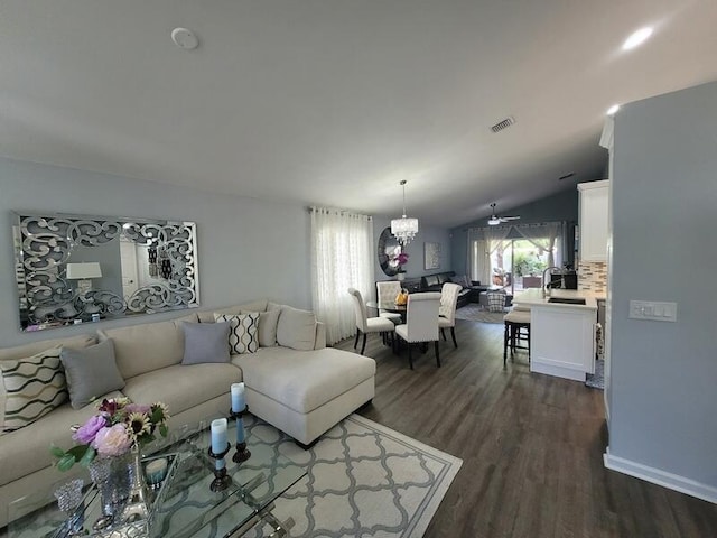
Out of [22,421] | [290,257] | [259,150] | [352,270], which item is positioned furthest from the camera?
[352,270]

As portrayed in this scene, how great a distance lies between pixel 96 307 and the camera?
2.56 meters

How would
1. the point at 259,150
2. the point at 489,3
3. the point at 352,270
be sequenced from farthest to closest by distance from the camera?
1. the point at 352,270
2. the point at 259,150
3. the point at 489,3

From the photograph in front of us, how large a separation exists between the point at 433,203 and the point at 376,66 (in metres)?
4.21

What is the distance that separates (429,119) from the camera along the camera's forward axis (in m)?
2.65

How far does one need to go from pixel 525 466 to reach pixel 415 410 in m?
0.99

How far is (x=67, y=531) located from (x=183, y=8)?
7.86 ft

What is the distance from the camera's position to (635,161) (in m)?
1.83

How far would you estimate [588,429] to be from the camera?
236 centimetres

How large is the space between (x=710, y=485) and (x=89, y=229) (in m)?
4.91

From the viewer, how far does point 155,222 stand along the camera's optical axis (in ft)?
9.53

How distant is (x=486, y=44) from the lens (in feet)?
5.92

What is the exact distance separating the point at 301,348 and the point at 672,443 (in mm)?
2921

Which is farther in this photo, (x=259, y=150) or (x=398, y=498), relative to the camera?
(x=259, y=150)

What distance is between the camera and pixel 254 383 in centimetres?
259

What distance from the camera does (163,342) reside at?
2.72m

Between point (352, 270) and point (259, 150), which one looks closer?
point (259, 150)

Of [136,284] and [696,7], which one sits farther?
[136,284]

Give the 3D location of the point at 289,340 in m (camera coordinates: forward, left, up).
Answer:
(3.11, 0.77, -0.80)

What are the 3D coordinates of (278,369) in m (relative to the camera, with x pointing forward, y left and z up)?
(2.56, 0.74, -0.92)

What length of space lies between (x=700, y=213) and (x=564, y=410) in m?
1.95

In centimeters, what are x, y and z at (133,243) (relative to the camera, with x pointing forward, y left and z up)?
(277, 223, 25)

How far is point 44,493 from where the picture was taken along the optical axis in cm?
133
